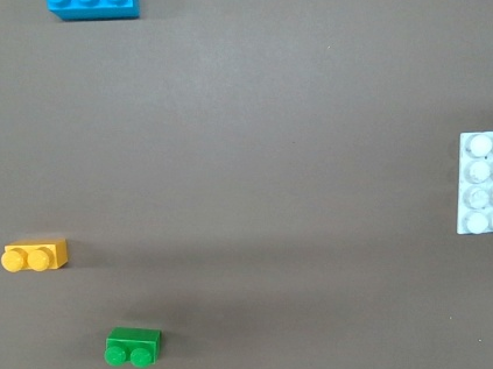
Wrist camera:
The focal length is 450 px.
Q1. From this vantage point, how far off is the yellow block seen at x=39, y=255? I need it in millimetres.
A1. It's 535 millimetres away.

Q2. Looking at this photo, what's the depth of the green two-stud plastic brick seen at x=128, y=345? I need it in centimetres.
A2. Somewhere near 56.6 centimetres.

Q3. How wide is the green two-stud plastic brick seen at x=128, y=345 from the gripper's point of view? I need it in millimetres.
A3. Maybe 65 millimetres.

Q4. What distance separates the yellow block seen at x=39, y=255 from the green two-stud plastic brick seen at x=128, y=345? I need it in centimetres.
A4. The distance is about 15.5 centimetres.

